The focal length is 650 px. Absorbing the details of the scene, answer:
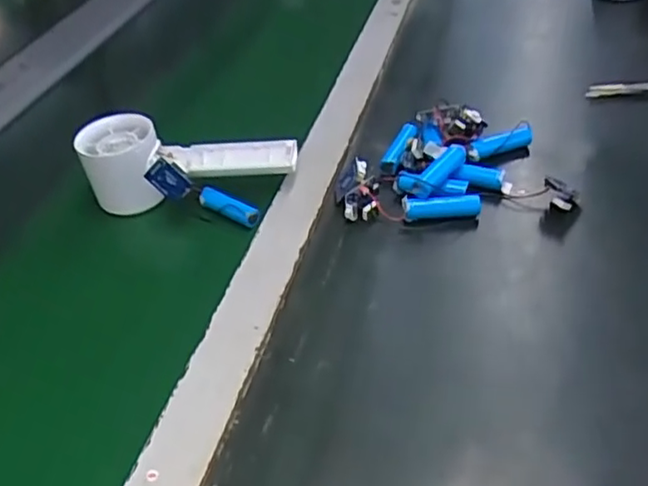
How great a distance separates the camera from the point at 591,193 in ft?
1.51

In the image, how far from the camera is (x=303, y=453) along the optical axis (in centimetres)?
32.0

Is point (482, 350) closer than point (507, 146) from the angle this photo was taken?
Yes

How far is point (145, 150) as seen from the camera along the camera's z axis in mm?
479

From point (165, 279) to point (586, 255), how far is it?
0.30m

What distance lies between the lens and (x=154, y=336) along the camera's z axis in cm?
52.1

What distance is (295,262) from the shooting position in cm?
42.1

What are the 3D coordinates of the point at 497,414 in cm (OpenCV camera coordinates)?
(8.8, 8.7, 33.2)

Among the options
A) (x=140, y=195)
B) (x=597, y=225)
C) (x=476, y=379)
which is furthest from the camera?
(x=140, y=195)

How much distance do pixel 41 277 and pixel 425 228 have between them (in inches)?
12.02

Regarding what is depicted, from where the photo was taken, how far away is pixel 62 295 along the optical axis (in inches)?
20.30

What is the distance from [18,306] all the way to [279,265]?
0.778ft

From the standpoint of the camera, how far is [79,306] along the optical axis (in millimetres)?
516

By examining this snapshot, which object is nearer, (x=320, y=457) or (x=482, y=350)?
(x=320, y=457)

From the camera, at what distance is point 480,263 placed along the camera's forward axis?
0.41 metres

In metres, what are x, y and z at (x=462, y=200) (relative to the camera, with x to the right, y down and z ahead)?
(0.093, -0.029, 0.441)

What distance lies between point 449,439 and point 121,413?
30.6cm

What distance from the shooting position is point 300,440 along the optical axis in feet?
1.07

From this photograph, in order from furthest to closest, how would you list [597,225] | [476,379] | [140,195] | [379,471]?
[140,195] → [597,225] → [476,379] → [379,471]

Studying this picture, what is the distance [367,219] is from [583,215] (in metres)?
0.15

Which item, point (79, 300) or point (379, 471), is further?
point (79, 300)

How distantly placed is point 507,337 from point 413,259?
8.3cm

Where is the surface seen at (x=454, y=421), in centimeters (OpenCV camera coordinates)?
(6.6, 9.0, 33.2)
